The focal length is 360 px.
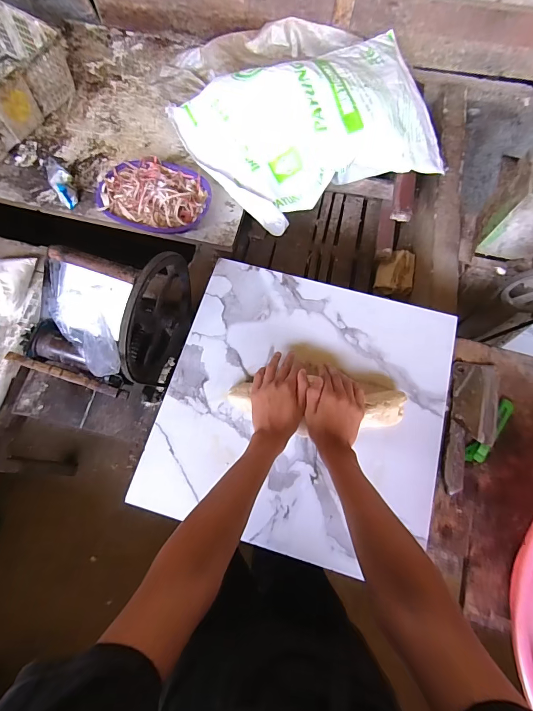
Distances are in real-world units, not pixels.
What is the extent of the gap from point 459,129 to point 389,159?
1.243ft

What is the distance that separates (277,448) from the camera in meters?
0.543

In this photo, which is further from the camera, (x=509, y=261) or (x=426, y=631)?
(x=509, y=261)

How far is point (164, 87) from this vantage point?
1.170 meters

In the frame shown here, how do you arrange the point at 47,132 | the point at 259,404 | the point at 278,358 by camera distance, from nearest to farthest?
the point at 259,404 → the point at 278,358 → the point at 47,132

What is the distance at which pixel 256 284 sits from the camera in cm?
72.7

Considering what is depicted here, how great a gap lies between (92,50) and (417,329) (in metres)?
1.461

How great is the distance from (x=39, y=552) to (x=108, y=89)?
1.623 meters

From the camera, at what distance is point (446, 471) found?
612 mm

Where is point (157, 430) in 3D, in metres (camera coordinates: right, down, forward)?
(-0.193, 0.133, 0.631)

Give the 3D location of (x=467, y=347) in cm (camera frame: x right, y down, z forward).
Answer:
(39.6, -1.6, 70.4)

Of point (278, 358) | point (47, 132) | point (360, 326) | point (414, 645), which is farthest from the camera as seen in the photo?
point (47, 132)

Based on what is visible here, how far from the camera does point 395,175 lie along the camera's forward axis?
3.384 ft

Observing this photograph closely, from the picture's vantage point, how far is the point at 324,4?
1155 mm

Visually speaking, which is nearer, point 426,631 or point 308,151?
point 426,631

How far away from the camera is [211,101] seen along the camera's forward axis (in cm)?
95.1

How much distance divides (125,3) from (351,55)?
0.821 metres

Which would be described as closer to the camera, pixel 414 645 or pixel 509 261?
pixel 414 645

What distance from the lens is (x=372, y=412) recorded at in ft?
1.968

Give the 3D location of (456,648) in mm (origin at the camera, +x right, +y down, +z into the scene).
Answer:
(154, 238, 290)

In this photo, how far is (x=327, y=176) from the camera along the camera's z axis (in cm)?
98.6

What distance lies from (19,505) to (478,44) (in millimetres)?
2255

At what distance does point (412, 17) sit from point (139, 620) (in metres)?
1.665
